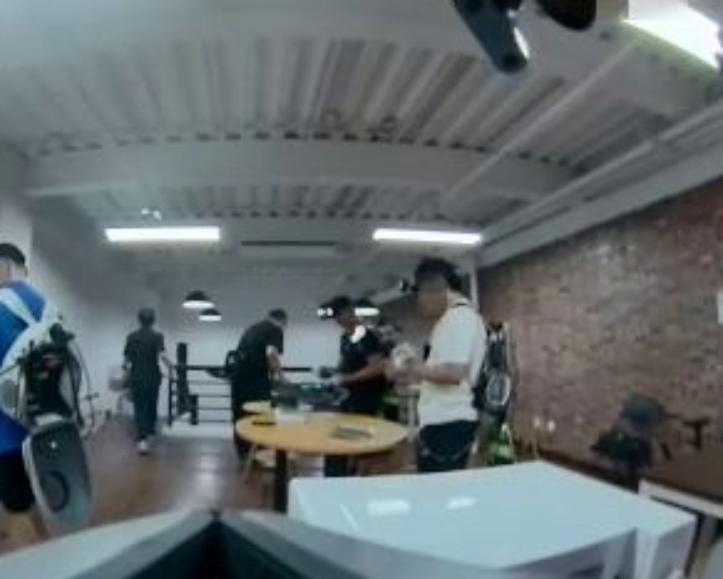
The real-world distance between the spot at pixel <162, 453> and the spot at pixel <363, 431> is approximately 257 cm.
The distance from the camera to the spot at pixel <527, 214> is 403 cm.
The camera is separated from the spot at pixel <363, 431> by 197 cm.
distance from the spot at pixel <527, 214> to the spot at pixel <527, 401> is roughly 198 cm
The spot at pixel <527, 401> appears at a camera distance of 434 cm.
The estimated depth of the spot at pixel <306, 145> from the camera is 300 cm.
